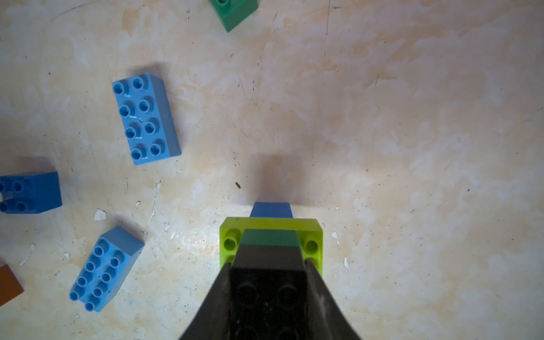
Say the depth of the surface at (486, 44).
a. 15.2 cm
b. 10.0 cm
a
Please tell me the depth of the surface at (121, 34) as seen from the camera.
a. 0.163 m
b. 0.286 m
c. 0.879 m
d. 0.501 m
a
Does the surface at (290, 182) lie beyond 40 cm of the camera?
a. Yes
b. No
b
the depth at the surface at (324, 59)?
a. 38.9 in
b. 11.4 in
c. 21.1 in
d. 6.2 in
d
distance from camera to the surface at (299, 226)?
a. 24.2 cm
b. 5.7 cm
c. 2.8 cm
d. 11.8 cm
d
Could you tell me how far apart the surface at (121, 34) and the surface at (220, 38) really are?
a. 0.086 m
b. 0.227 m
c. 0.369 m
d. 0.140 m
a
